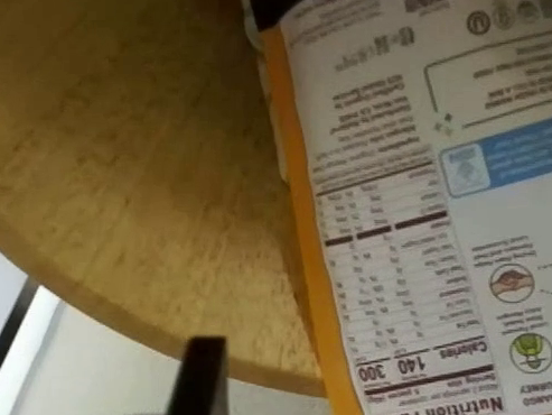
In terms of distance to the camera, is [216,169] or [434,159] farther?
[216,169]

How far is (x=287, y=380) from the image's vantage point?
0.32 m

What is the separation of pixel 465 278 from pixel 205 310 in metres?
0.10

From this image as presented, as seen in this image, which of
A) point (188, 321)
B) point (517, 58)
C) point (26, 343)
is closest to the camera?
point (517, 58)

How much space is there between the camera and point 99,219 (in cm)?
30.8

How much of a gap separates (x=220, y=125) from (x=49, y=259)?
9.5 centimetres

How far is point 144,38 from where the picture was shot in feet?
1.08

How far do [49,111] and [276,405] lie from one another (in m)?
0.22

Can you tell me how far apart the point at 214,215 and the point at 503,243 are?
0.12 metres

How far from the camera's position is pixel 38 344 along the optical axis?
0.73 m

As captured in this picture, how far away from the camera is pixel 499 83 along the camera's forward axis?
27.5cm

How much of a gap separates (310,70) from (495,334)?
0.12 m

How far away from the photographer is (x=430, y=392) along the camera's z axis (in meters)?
0.30

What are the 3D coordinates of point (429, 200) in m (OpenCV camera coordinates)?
(0.053, -0.002, 0.287)

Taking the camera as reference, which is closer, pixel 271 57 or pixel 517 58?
pixel 517 58

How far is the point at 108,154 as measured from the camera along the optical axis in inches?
12.36

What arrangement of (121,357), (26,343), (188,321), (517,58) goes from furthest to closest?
1. (26,343)
2. (121,357)
3. (188,321)
4. (517,58)

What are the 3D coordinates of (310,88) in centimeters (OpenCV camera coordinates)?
(1.3, -4.3, 30.3)

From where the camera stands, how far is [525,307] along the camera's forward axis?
285mm

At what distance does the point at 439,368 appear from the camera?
11.71 inches

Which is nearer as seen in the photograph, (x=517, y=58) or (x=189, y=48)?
(x=517, y=58)

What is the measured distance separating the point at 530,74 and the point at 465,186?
0.04m

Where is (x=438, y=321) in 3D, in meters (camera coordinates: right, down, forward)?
(0.059, 0.041, 0.295)
